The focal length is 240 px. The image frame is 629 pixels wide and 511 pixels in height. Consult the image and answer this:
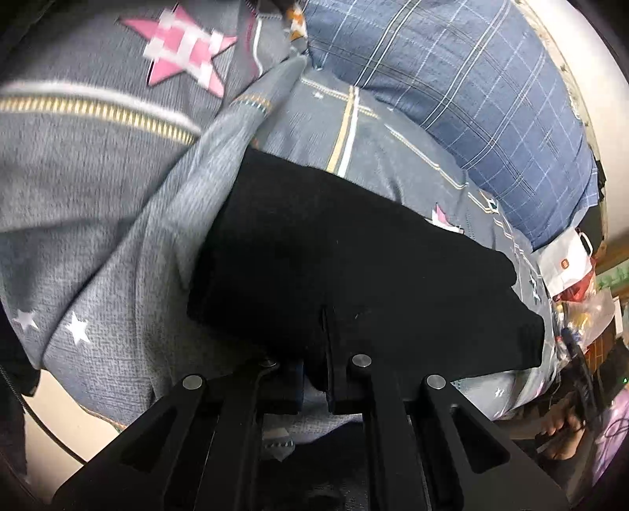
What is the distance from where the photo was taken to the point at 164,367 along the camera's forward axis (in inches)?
3.58

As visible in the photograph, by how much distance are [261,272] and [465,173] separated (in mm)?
476

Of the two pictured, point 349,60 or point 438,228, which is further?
point 349,60

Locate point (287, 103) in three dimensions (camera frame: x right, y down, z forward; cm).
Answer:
(-2.5, -16.6, 22.2)

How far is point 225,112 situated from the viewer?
5.17 inches

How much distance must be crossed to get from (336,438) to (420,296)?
13.4cm

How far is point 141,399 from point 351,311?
0.448ft

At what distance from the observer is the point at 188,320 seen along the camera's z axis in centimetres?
10.3

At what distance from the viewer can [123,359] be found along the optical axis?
83mm

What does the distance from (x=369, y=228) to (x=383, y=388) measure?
14.3 cm

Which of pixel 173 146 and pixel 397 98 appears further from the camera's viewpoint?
pixel 397 98

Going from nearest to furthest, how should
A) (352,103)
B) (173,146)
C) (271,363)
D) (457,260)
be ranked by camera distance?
(271,363)
(173,146)
(457,260)
(352,103)

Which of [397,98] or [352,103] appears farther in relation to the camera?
[397,98]

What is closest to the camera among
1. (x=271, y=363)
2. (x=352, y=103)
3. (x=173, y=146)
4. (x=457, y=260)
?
(x=271, y=363)

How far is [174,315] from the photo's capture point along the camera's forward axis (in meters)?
0.10

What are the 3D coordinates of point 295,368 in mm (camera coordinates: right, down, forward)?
(-6, 40, 82)

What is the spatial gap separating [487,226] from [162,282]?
443mm

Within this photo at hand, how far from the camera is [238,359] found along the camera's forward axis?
0.352 feet

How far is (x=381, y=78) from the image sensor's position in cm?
33.5

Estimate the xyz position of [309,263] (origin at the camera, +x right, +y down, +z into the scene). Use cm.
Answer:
(-0.1, 0.3, 14.4)

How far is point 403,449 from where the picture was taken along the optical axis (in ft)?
0.14

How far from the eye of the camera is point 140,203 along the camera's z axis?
3.90 inches

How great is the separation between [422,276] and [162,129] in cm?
22.7
